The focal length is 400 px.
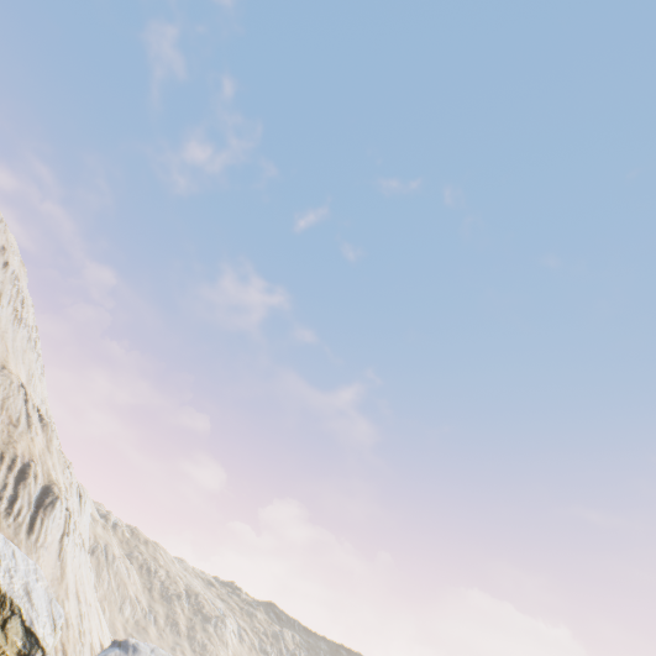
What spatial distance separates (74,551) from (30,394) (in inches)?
892

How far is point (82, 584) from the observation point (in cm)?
3997

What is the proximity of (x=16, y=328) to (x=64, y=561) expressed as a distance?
3942 centimetres

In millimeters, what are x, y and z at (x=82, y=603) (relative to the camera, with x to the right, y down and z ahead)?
(-24337, 27266, 36932)

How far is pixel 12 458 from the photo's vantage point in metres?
38.8

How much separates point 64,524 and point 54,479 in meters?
6.16

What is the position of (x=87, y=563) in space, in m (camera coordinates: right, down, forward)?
(-31.42, 30.79, 48.86)

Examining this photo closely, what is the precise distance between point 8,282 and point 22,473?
1451 inches

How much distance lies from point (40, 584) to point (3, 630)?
2.85 m

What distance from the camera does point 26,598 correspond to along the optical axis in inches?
607

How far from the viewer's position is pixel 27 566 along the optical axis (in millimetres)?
16733

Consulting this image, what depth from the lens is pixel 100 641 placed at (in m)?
38.6

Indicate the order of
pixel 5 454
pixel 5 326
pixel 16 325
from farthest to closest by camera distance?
pixel 16 325, pixel 5 326, pixel 5 454

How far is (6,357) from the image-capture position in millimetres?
51748

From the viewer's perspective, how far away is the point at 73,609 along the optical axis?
34.9 m

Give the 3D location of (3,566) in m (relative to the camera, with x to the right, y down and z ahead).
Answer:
(-13.29, 9.77, 15.20)

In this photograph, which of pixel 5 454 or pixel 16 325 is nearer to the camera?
pixel 5 454

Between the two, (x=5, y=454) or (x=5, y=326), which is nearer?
(x=5, y=454)

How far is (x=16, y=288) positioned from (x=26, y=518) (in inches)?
1723

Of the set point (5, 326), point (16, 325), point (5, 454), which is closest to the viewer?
point (5, 454)

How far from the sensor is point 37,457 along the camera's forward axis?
43.0m

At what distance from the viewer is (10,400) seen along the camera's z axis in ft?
147
